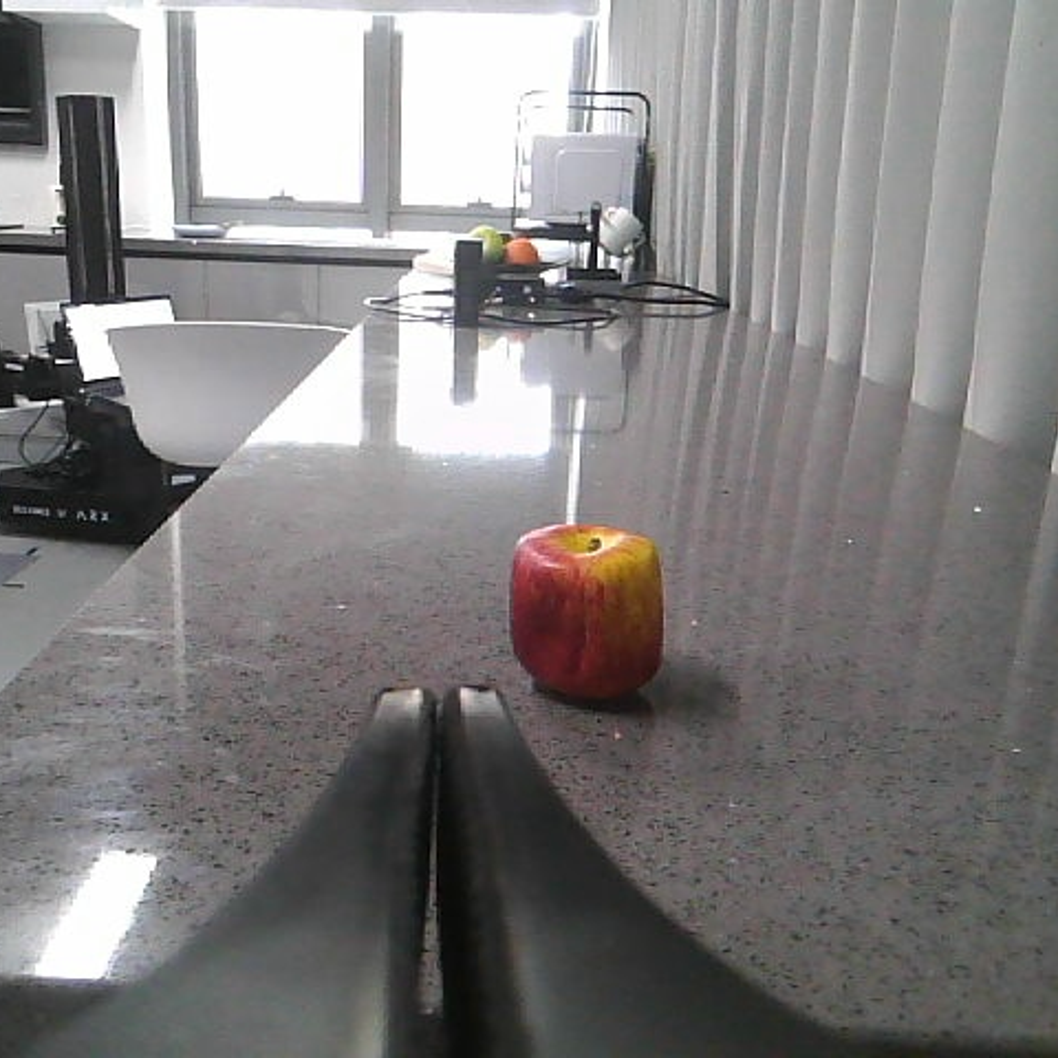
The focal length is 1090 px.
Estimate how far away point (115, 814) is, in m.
0.354
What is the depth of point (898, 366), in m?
1.266
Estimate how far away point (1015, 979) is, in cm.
29.5
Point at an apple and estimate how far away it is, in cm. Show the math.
Pixel: (587, 583)
Opposite edges: (587, 525), (587, 697)
Apparent size = 697 − 525 = 172 px
Real size ≈ 7.2 cm
Distance = focal length × real size ÷ apparent size = 1090 × 7.2 ÷ 172 = 45.6 cm
